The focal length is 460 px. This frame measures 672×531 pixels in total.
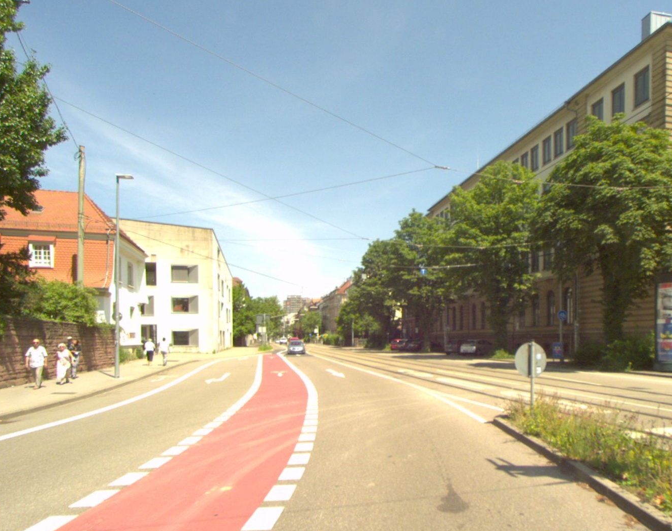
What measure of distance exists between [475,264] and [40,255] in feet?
89.2

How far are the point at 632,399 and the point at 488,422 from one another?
5348mm

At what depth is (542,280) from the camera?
37.5 meters

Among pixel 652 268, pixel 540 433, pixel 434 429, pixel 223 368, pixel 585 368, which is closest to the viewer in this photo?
pixel 540 433

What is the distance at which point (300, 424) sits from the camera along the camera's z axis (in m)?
9.11

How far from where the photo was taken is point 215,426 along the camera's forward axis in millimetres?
9361

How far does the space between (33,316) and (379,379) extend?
45.6ft

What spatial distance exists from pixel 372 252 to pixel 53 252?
40736 mm

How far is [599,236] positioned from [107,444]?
20.4m

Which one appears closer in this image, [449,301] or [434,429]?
[434,429]

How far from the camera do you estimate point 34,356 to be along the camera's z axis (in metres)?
16.4

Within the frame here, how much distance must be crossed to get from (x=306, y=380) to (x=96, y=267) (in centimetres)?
1739

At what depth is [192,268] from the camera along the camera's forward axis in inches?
2102

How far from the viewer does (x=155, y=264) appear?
53.9 meters

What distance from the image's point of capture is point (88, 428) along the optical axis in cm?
1021

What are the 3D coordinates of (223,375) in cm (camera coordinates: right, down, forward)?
(-519, 534, 2242)

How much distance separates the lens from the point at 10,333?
17.0m

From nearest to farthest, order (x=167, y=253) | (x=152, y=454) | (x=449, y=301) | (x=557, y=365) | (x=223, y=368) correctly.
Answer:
(x=152, y=454) → (x=557, y=365) → (x=223, y=368) → (x=449, y=301) → (x=167, y=253)

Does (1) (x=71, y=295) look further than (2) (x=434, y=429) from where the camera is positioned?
Yes

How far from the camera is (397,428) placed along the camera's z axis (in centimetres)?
828

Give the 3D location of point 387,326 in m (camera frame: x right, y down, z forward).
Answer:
(7.73, 8.72, 64.34)

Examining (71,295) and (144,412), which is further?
(71,295)

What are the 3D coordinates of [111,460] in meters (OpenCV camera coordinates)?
(-3.27, 2.93, 7.00)
